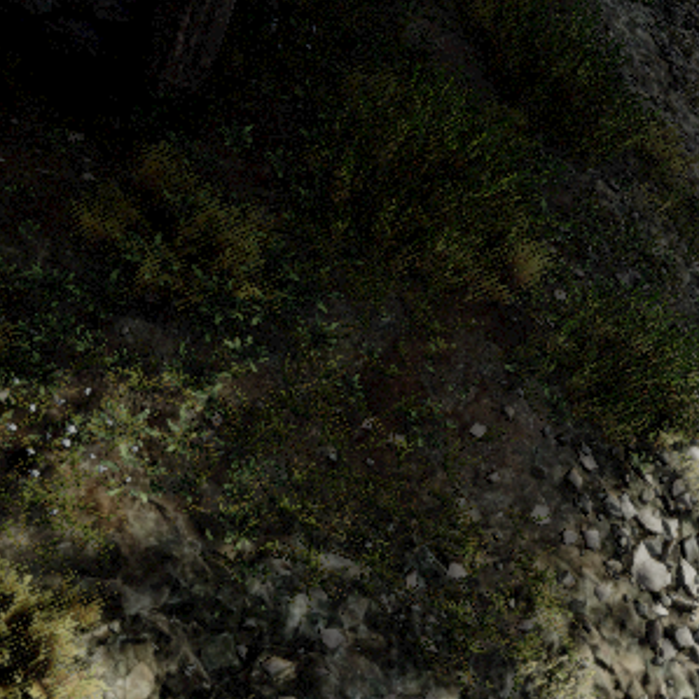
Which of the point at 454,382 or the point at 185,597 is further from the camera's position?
the point at 454,382

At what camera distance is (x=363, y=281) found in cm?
500

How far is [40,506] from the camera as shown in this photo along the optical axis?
357 centimetres

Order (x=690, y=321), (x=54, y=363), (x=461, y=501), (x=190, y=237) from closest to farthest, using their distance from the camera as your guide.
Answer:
(x=54, y=363), (x=461, y=501), (x=190, y=237), (x=690, y=321)

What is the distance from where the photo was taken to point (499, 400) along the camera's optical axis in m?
5.02

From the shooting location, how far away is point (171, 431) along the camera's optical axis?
4146 mm

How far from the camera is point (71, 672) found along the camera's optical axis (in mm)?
3076

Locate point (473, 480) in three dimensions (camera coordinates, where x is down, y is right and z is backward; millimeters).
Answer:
(846, 784, -4644)

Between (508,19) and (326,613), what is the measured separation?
6235 millimetres

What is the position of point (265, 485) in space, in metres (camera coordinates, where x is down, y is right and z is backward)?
(0.78, -0.47, -4.17)

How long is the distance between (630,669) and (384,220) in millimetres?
3312

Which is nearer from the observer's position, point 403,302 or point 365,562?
point 365,562

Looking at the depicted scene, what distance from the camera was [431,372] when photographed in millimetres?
4958

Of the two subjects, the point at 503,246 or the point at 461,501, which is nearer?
the point at 461,501

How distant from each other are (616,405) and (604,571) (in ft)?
4.54

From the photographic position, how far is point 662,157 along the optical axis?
8.40m

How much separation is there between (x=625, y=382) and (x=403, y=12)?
160 inches

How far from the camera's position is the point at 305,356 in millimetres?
4724

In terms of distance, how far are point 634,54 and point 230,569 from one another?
880cm

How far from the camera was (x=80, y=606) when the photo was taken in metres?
3.36

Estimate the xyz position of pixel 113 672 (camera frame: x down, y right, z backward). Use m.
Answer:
(1.47, -1.07, -3.24)

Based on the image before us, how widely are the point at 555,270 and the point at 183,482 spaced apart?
3.54m

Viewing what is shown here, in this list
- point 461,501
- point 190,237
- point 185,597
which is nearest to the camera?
point 185,597
